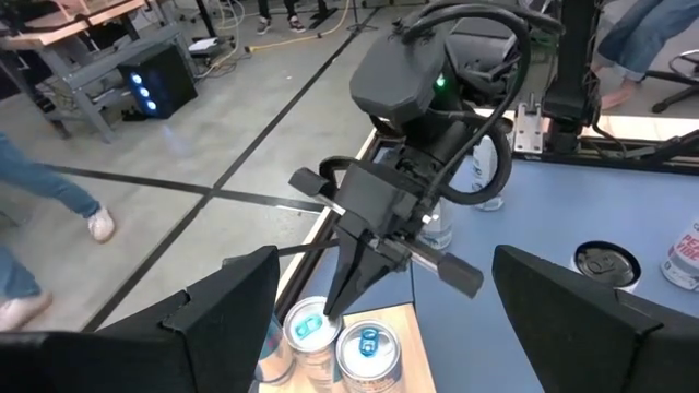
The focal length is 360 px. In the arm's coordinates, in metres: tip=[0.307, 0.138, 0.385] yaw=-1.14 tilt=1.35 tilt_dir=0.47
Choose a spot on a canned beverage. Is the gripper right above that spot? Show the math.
Canned beverage: pixel (367, 342)
Going straight down, the gripper lands: below the image
Offset right in the image: about -0.028 m
Offset up in the image: about 0.099 m
Image right, in the arm's axes = (cos(yaw), sin(yaw)) = (cos(-1.14), sin(-1.14)) = (0.418, -0.909)
Image up, in the arm's axes = (-sin(yaw), cos(yaw)) = (0.909, 0.418)
Move = offset right * image right + offset up * image up = -0.028 * (0.418, -0.909) + 0.099 * (0.909, 0.418) = (0.078, 0.067) m
Target = tip + move = (0.307, 0.138) + (0.078, 0.067) = (0.385, 0.205) m
Distance to move = sqrt(0.078^2 + 0.067^2) = 0.103 m
Lined up (within 0.02 m)? 0.103 >= 0.02, so no
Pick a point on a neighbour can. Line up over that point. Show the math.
Neighbour can: pixel (603, 261)
Going straight down, the gripper lands: below the image
Offset right in the image: about 0.199 m
Offset up in the image: about 0.167 m
Image right, in the arm's axes = (cos(yaw), sin(yaw)) = (cos(-1.14), sin(-1.14)) = (0.418, -0.909)
Image up, in the arm's axes = (-sin(yaw), cos(yaw)) = (0.909, 0.418)
Move = offset right * image right + offset up * image up = 0.199 * (0.418, -0.909) + 0.167 * (0.909, 0.418) = (0.235, -0.111) m
Target = tip + move = (0.307, 0.138) + (0.235, -0.111) = (0.542, 0.027) m
Distance to move = sqrt(0.235^2 + (-0.111)^2) = 0.260 m
Lined up before the move (within 0.02 m)? 0.260 >= 0.02, so no
